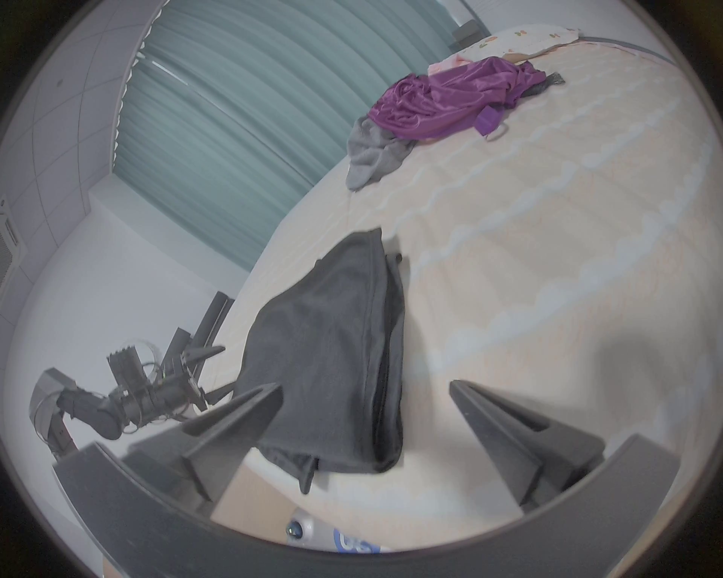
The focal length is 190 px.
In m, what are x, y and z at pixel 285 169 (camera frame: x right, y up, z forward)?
(-0.649, 1.036, 1.470)

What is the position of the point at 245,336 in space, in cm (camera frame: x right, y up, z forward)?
(-29.1, -11.9, 44.1)

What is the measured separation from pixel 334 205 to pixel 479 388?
48.8 centimetres

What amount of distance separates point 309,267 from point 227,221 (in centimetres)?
220.8

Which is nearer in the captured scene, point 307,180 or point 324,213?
point 324,213

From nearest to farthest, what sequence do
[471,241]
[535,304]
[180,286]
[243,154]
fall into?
[535,304] < [471,241] < [243,154] < [180,286]

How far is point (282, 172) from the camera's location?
4.874ft

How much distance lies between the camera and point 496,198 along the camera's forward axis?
130 mm

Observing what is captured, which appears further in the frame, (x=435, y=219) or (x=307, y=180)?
(x=307, y=180)

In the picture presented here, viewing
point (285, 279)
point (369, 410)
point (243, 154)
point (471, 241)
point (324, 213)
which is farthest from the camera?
point (243, 154)

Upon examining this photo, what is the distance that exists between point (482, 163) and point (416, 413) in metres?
0.233

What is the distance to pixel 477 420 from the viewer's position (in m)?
0.063

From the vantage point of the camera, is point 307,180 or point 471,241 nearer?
point 471,241

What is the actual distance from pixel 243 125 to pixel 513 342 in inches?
79.12

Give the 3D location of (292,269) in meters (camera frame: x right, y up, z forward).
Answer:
(-0.156, 0.046, 0.432)

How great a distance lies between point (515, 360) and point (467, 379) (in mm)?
26

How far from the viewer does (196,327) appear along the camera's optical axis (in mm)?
1871

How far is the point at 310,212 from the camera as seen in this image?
692mm

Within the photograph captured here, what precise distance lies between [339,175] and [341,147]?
837 millimetres

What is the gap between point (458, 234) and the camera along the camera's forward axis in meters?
0.142

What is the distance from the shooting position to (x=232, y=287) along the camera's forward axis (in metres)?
2.273

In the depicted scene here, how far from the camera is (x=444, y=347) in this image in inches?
4.18

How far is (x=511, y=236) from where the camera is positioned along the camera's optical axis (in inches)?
4.22
